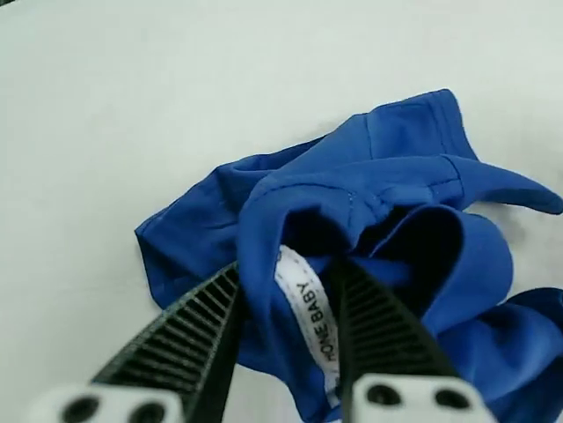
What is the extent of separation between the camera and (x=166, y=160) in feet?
1.016

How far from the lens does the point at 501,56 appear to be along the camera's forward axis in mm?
262

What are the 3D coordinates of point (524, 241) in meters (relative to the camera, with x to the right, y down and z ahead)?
(0.141, 0.016, 0.232)

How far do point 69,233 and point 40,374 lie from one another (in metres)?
0.105

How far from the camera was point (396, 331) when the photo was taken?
94 millimetres

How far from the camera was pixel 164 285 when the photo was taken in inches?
10.42

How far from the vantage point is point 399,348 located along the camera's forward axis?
8.9cm

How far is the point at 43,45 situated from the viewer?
0.376 m

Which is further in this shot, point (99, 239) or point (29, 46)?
point (29, 46)

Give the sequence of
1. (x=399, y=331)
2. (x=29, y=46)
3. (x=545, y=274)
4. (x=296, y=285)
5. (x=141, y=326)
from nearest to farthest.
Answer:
(x=399, y=331) < (x=296, y=285) < (x=545, y=274) < (x=141, y=326) < (x=29, y=46)

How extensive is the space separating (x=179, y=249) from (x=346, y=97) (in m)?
0.157

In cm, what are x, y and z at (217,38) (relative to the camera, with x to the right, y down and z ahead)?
(-5.2, -14.2, 32.6)

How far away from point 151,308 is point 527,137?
10.67 inches

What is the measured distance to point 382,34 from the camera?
28.8 centimetres

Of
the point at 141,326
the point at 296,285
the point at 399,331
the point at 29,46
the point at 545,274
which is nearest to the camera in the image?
the point at 399,331

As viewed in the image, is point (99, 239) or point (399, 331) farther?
point (99, 239)

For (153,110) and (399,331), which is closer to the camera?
(399,331)

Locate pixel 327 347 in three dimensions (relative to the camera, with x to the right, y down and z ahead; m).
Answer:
(0.015, 0.043, 0.126)

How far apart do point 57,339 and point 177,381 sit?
0.264 metres

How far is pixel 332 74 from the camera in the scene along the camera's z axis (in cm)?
29.1

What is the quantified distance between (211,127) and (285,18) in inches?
4.08

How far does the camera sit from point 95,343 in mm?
287

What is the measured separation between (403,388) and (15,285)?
33.7 centimetres
